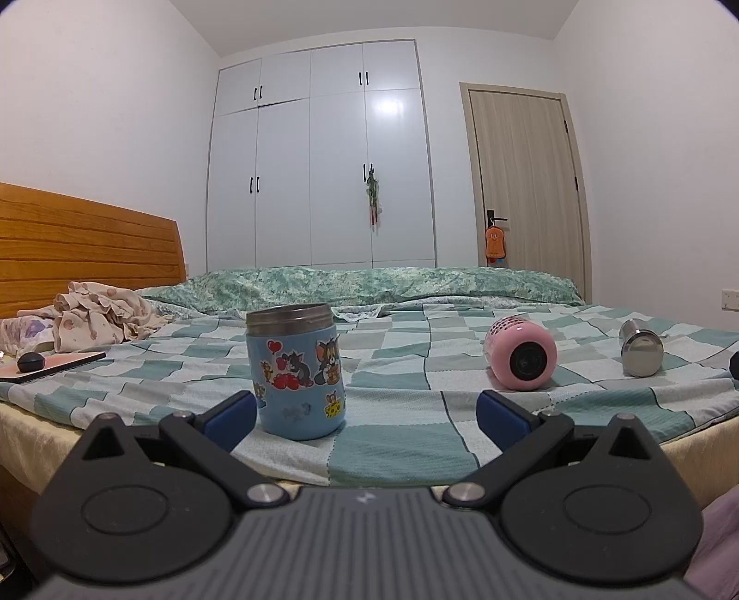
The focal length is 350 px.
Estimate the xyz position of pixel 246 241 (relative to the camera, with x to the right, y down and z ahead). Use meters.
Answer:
(-0.913, -0.498, 2.475)

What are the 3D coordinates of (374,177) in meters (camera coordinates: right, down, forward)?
(0.051, -0.929, 2.351)

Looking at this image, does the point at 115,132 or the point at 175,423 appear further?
the point at 115,132

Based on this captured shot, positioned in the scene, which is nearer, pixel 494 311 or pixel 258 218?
pixel 494 311

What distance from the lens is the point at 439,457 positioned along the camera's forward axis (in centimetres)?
22.8

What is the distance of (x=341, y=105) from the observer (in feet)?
7.649

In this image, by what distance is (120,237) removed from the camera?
1.457 meters

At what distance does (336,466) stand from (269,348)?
0.361 ft

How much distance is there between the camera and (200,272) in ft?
7.987

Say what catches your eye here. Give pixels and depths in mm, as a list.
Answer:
- wooden headboard (83, 244): 1176 mm
- rolled green quilt (379, 286): 1241 mm
- pink cup (521, 354): 365 mm
- checked bedspread (402, 457): 233 mm
- blue cartoon-sticker cup (298, 376): 274 mm

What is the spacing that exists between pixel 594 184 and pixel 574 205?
0.246 m

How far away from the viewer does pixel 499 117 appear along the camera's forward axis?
7.322 ft

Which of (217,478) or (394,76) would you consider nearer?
(217,478)

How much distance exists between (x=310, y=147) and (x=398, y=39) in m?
1.263

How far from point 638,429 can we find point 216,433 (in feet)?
0.432

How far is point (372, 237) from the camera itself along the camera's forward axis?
7.820 feet

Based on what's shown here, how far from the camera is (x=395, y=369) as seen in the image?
1.671 feet

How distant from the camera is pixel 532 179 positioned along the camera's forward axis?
7.377 ft
